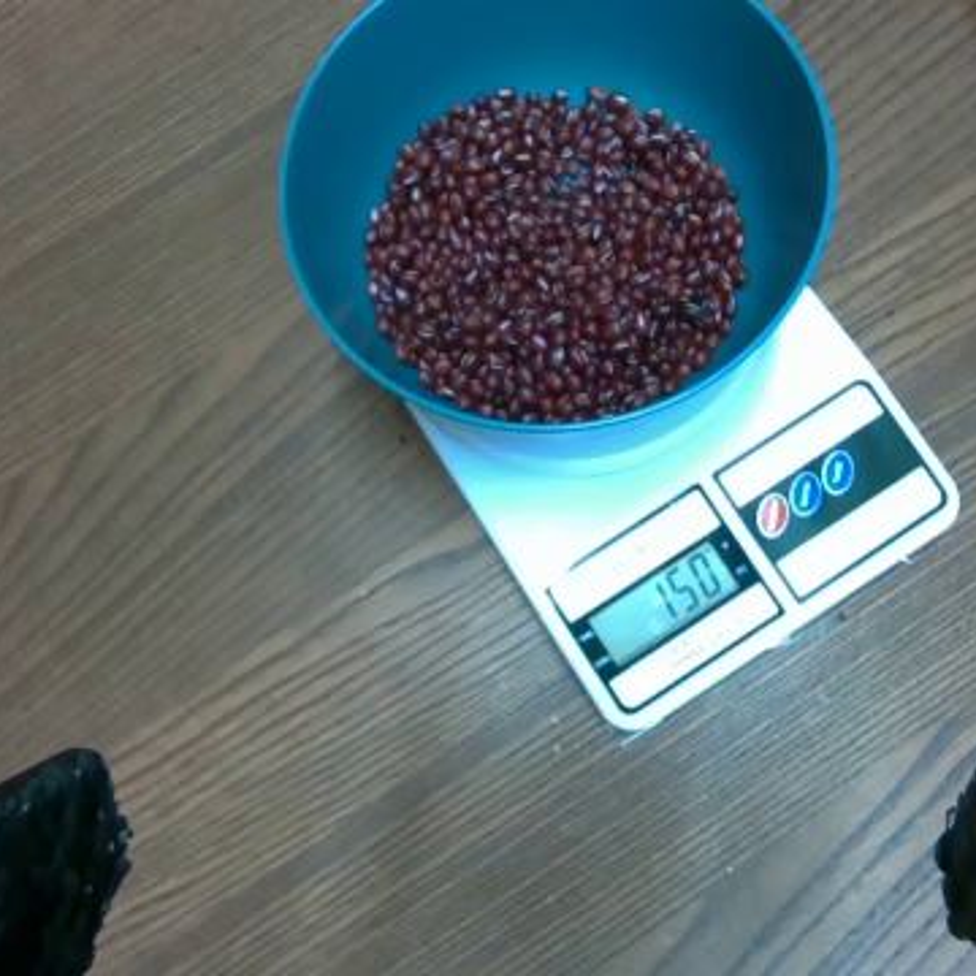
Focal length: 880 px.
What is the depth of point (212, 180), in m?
0.391
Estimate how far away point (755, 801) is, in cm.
31.3
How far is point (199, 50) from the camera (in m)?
0.409
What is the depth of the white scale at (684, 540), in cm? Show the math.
Actual size ≈ 15.2 cm
Opposite edges: (518, 579), (866, 358)
Size in pixels = sqrt((866 - 518)^2 + (579 - 358)^2) = 412 px
Distance = focal length * actual size / size in pixels = 880 * 15.2 / 412 = 32.5 cm
